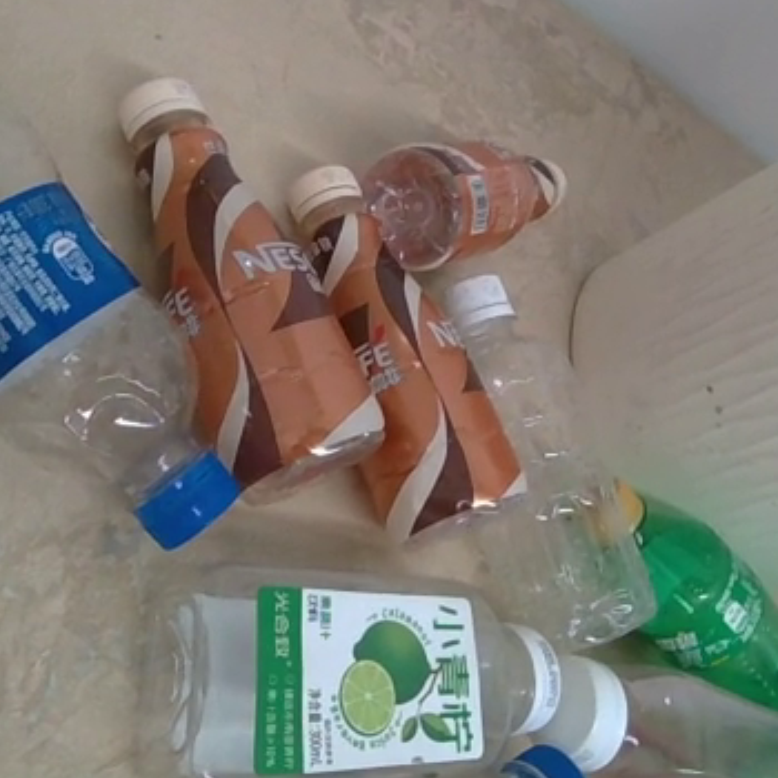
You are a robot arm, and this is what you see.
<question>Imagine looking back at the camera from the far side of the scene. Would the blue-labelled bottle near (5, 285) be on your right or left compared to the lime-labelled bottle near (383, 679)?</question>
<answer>Right.</answer>
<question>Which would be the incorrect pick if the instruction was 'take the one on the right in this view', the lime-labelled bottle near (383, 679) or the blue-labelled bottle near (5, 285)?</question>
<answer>The blue-labelled bottle.</answer>
